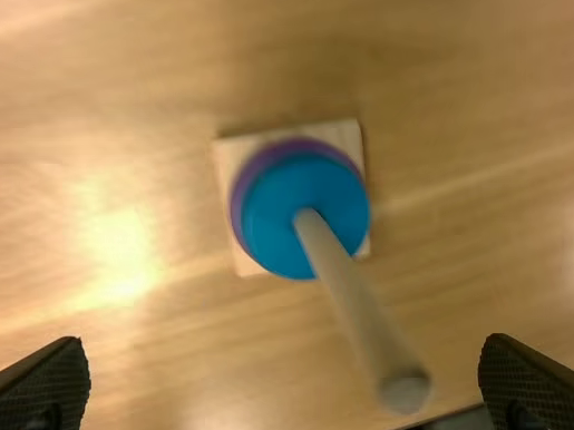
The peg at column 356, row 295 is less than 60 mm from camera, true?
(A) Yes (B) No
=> B
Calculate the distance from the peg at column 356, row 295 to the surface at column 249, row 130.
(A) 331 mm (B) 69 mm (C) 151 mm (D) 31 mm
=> C
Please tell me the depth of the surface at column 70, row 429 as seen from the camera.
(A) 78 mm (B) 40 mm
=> A
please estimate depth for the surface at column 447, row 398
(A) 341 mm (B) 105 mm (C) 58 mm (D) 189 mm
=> A
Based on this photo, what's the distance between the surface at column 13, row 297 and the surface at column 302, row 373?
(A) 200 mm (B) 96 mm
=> A
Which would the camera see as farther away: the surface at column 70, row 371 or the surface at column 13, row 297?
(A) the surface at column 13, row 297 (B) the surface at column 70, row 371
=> A
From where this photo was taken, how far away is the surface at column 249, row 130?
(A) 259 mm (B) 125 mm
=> A
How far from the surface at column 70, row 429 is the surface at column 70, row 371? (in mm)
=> 10 mm
